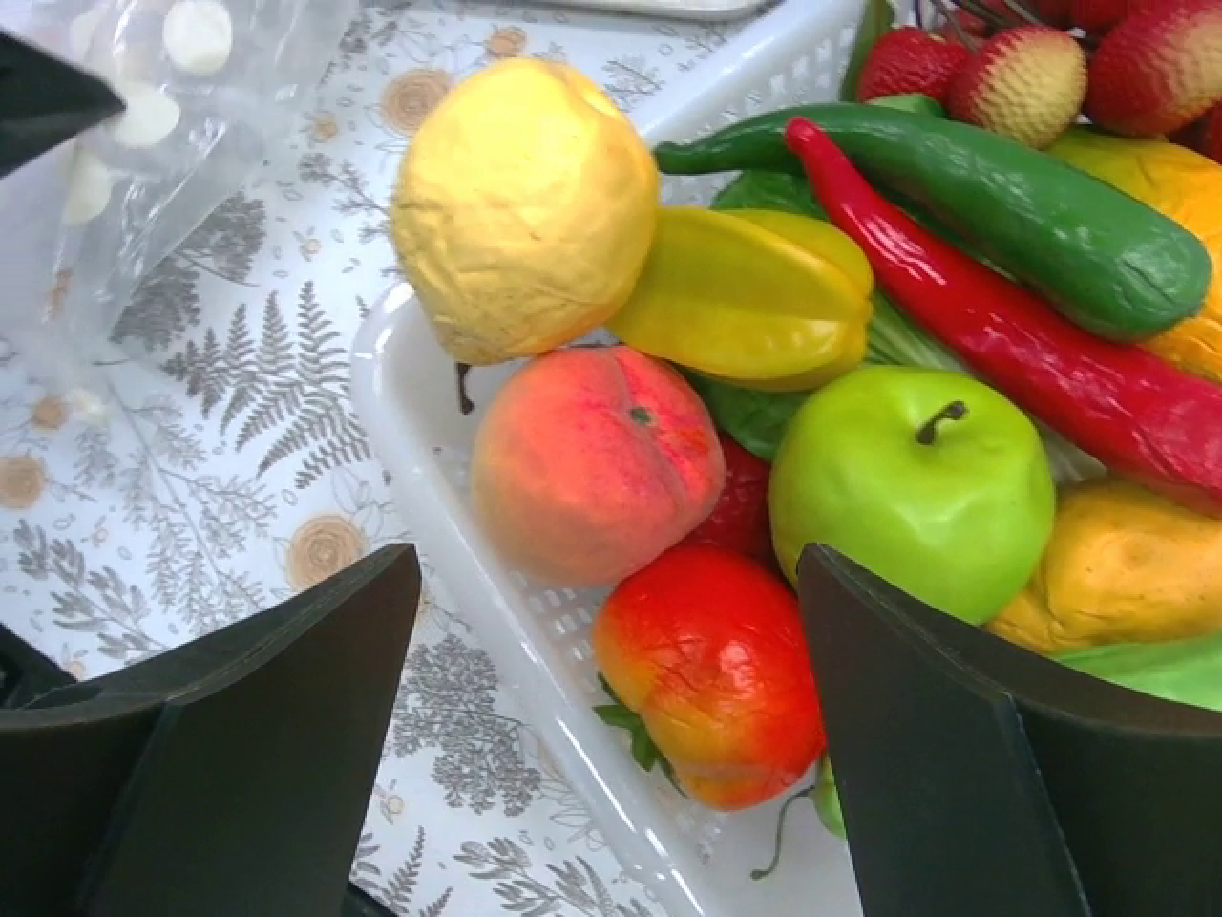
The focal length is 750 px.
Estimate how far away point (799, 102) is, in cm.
27.6
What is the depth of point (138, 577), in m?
0.366
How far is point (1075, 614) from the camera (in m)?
0.209
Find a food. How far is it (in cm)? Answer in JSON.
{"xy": [596, 457], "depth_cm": 20.6}
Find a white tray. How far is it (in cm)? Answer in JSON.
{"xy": [694, 854], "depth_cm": 22.5}
